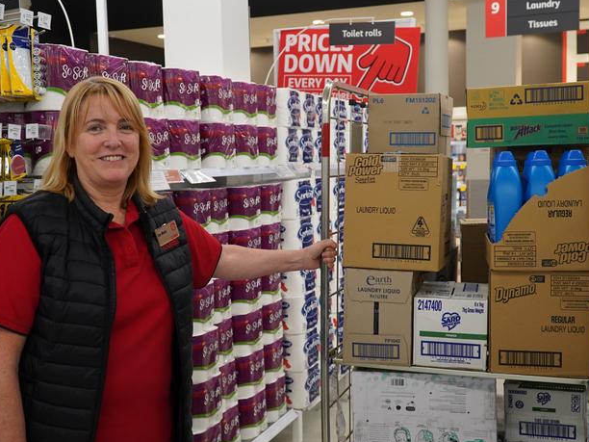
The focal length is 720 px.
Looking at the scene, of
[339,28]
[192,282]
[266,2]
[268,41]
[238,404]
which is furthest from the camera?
[268,41]

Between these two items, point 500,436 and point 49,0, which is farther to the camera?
point 49,0

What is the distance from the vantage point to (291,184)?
3.81 metres

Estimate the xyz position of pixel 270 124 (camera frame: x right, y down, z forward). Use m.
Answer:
(-0.12, -0.49, 3.70)

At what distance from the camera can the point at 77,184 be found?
1856 millimetres

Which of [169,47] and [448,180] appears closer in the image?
[448,180]

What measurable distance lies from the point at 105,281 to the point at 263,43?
12540 mm

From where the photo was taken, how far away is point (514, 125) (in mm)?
2340

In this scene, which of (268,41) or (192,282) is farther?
(268,41)

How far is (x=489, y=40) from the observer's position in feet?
34.3

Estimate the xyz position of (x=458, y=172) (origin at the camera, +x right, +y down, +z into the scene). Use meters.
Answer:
(2.89, -0.85, 12.69)

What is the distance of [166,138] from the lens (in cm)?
282

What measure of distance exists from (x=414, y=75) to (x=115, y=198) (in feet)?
18.5

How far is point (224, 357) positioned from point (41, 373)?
163cm

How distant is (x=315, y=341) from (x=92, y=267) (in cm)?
250

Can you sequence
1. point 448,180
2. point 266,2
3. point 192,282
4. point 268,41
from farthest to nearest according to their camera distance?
point 268,41, point 266,2, point 448,180, point 192,282

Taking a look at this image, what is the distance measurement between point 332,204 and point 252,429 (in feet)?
4.77

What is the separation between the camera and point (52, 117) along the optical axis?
2.39 meters

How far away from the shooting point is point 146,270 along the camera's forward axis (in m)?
1.89

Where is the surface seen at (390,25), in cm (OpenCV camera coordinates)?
(85, -172, 638)

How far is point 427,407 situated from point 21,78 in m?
1.66

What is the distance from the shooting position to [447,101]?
102 inches

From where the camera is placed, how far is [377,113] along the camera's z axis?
97.9 inches
